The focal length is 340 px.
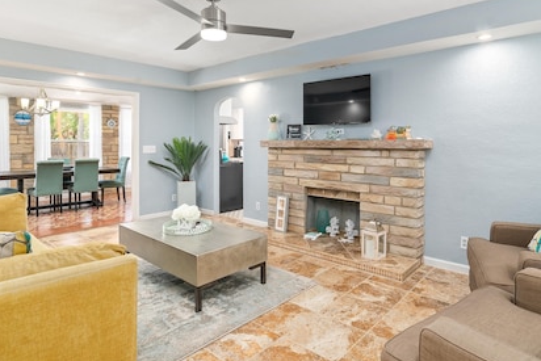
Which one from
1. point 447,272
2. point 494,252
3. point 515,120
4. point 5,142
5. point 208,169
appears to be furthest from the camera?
point 5,142

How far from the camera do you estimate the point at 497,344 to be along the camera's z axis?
1.07m

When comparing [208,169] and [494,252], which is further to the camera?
[208,169]

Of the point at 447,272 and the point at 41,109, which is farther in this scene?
the point at 41,109

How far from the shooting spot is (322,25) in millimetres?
3326

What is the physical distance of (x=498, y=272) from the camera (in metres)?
2.05

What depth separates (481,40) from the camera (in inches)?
113

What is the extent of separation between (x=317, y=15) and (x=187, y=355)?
2.90 metres

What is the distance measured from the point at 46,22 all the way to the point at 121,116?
20.9 feet

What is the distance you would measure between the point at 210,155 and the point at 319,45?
9.74ft

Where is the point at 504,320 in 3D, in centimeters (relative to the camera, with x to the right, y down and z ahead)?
(104, 61, 152)

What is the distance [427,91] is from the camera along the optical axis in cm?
334

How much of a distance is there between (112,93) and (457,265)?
5.29m

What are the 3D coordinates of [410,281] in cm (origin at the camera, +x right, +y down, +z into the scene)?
(129, 90, 314)

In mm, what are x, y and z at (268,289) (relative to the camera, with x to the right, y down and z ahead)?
(-4, 901, 2997)

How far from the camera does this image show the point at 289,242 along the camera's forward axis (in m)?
4.15

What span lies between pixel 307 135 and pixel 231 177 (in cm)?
229

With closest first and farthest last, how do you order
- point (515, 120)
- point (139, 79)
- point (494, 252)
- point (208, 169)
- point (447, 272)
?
point (494, 252) → point (515, 120) → point (447, 272) → point (139, 79) → point (208, 169)

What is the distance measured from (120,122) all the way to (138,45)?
5922 millimetres

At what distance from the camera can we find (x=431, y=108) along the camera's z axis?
3.34 metres

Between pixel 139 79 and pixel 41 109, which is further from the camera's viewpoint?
pixel 41 109

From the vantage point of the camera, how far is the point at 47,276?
53.6 inches

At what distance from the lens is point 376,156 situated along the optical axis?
11.9 ft
